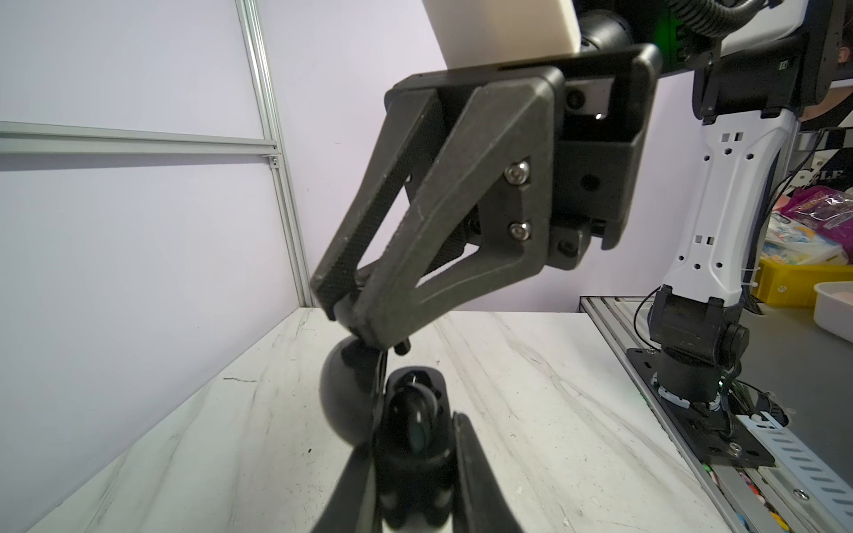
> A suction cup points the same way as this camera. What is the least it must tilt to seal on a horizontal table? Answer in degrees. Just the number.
72
